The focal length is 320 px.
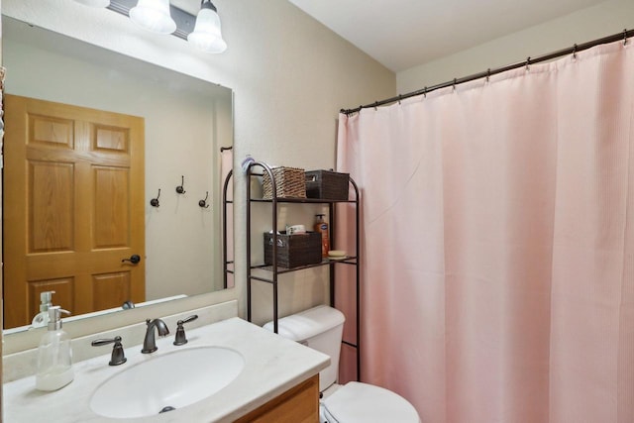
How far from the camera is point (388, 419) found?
4.31ft

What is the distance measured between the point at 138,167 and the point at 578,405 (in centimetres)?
192

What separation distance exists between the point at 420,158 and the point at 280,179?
765 millimetres

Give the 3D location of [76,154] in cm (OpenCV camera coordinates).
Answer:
(-77, -18, 102)

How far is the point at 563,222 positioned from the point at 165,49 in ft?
5.58

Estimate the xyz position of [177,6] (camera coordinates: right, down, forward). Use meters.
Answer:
(-0.54, -0.79, 1.23)

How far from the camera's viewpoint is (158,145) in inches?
48.1

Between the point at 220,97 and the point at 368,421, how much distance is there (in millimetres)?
1492

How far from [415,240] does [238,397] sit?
1.18m

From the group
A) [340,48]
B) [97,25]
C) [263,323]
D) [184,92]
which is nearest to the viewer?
[97,25]

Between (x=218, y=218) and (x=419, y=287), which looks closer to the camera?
(x=218, y=218)

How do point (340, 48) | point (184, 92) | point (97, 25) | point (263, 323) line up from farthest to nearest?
point (340, 48), point (263, 323), point (184, 92), point (97, 25)

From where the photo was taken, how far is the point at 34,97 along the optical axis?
958 millimetres

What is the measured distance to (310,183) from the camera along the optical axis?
161 centimetres

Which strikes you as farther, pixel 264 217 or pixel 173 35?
pixel 264 217

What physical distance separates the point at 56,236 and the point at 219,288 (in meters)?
0.60

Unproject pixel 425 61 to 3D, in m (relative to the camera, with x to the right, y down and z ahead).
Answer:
(0.78, -1.07, 2.28)

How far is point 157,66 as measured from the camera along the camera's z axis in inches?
47.0

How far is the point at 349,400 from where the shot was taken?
145cm

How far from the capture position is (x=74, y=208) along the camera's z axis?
1030 millimetres

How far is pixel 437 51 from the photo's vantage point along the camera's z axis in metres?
2.14

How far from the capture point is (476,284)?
1.52 m

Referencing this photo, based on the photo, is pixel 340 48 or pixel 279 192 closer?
pixel 279 192
